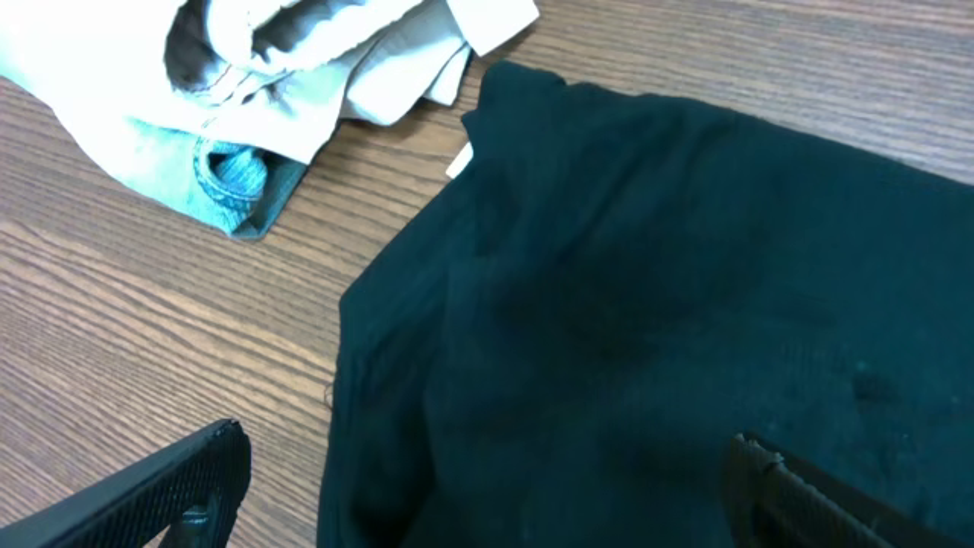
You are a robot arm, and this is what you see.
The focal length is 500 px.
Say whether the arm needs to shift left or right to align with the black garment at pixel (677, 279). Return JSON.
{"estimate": "right"}
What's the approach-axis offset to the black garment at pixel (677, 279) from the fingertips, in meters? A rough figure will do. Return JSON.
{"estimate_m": 0.11}
